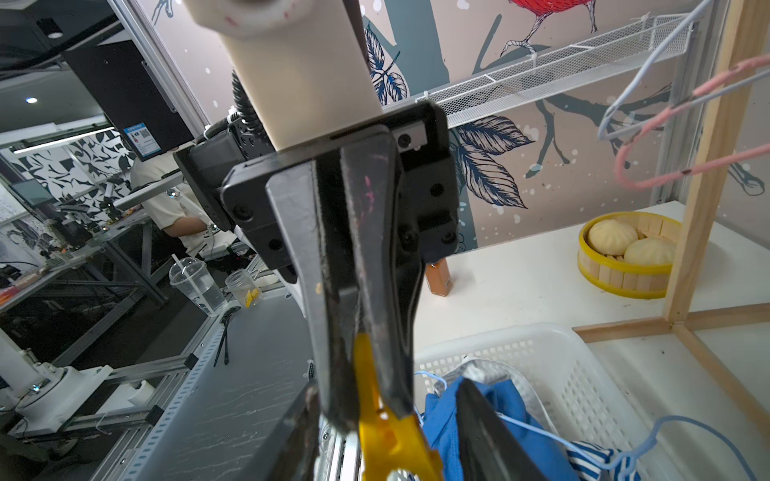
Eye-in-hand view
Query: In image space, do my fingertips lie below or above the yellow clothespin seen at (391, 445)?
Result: above
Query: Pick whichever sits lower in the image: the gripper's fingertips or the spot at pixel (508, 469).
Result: the spot at pixel (508, 469)
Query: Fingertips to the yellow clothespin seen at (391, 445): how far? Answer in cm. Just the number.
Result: 2.1
